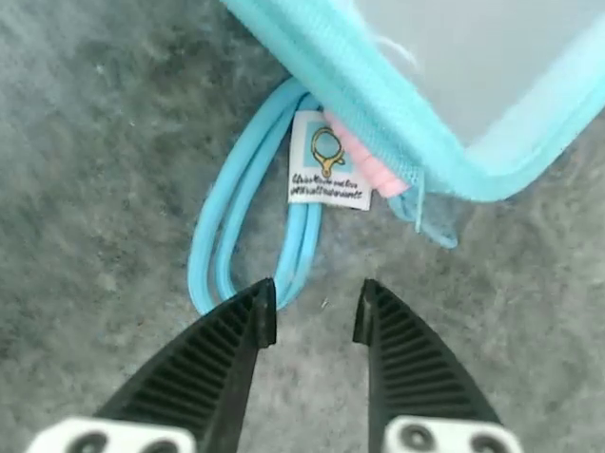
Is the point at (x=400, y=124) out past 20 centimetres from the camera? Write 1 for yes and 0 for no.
0
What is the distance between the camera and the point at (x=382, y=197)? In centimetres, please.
Its depth is about 14.5 centimetres.
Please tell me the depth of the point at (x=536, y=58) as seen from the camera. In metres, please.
Looks like 0.138 metres.
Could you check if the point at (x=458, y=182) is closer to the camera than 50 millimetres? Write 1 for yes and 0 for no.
0
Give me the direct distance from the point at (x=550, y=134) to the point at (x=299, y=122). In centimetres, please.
About 7.2 centimetres.
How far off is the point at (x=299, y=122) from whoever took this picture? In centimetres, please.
Roughly 13.6 centimetres from the viewpoint.
